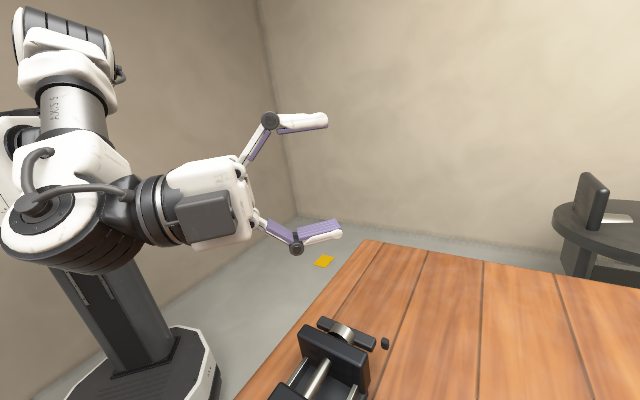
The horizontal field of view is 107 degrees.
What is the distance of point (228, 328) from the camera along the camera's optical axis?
147.0 cm

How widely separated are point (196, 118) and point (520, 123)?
2.233 meters

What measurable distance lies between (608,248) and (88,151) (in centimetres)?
149.3

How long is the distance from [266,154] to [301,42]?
41.36 inches

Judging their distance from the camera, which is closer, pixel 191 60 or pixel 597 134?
pixel 597 134

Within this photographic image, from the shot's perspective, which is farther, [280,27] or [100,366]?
[280,27]

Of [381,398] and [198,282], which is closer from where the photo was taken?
[381,398]

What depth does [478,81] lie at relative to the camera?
153.3 centimetres

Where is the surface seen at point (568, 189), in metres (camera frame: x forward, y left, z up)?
(1.489, -1.555, 0.066)

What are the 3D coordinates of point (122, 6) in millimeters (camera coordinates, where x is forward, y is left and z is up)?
(1408, 1169, 1145)

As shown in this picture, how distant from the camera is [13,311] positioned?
1.163m

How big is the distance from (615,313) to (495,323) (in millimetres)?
191

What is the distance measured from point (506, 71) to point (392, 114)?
2.366 feet

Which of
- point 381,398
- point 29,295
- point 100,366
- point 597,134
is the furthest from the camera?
point 597,134

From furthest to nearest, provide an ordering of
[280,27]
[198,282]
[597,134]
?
1. [280,27]
2. [198,282]
3. [597,134]

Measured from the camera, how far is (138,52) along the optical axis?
1.489 meters

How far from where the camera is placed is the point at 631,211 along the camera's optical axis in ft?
3.467

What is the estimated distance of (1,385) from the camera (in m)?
1.151

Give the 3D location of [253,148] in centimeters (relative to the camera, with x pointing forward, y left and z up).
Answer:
(19.7, 5.5, 4.3)

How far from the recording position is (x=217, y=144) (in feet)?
6.485

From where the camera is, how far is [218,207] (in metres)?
0.172

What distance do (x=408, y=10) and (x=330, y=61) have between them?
0.660 meters

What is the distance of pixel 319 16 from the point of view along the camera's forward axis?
1.921m
